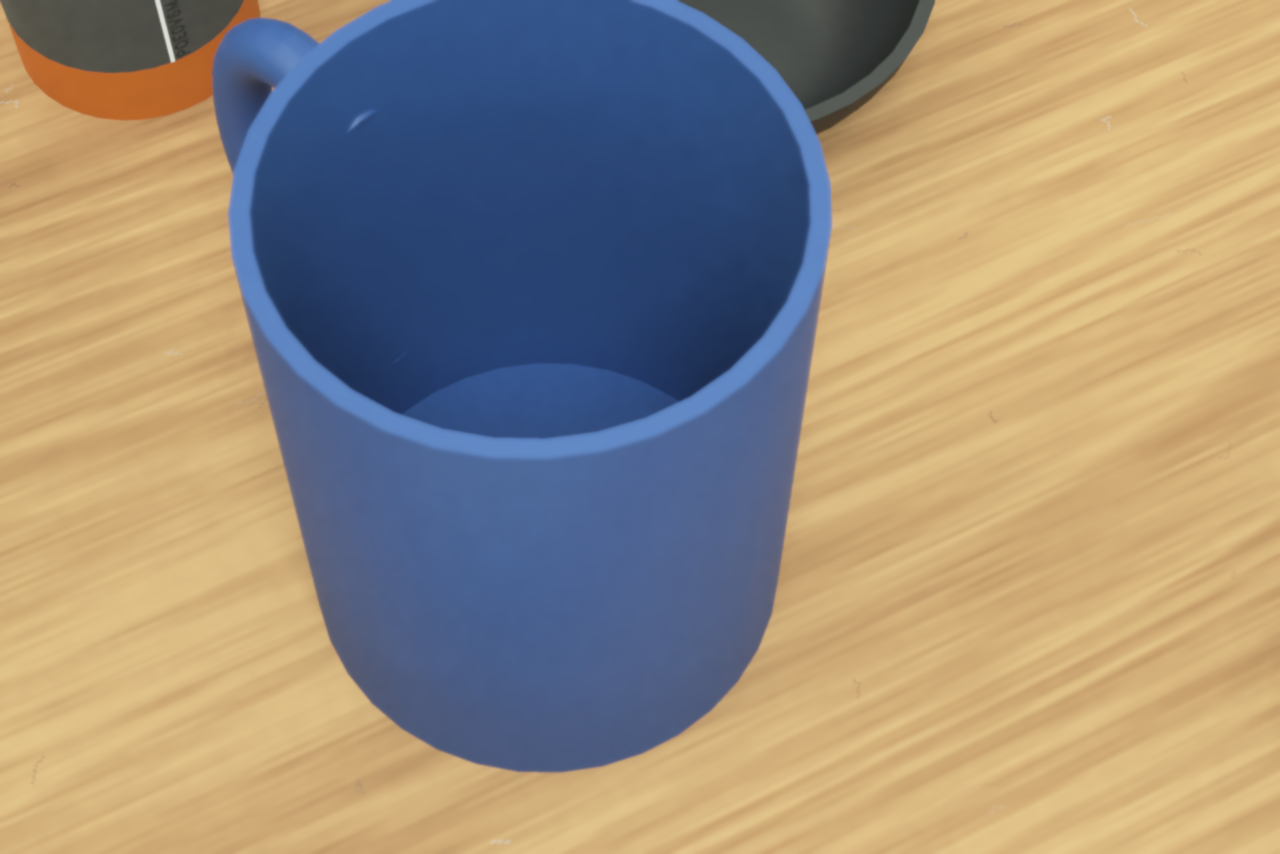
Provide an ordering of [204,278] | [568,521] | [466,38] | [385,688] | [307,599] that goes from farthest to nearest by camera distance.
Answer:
1. [204,278]
2. [307,599]
3. [385,688]
4. [466,38]
5. [568,521]

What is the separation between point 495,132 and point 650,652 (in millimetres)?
87

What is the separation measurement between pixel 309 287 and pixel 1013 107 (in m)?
0.17

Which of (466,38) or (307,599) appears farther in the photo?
(307,599)

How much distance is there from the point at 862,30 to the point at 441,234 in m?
0.12

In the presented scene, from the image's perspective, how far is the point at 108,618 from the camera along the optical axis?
0.39 m

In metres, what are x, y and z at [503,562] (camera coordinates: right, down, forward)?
(-0.019, 0.019, 0.310)

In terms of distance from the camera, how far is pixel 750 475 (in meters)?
0.32

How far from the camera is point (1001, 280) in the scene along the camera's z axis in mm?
431

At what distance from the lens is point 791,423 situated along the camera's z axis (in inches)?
12.74

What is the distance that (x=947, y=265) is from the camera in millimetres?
433

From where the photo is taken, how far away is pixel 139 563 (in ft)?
1.30

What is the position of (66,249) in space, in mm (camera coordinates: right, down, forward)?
(-113, -35, 432)

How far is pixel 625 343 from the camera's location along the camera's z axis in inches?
15.93

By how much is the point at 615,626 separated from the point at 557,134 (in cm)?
8.2

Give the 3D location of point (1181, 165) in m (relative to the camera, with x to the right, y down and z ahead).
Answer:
(0.110, -0.053, 0.447)

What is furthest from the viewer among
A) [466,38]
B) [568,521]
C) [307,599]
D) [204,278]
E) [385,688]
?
[204,278]

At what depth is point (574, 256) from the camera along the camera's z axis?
385 millimetres

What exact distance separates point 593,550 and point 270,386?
0.05m

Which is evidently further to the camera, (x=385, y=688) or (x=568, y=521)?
(x=385, y=688)

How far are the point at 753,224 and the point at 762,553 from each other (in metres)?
0.05

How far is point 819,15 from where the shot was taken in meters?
0.46
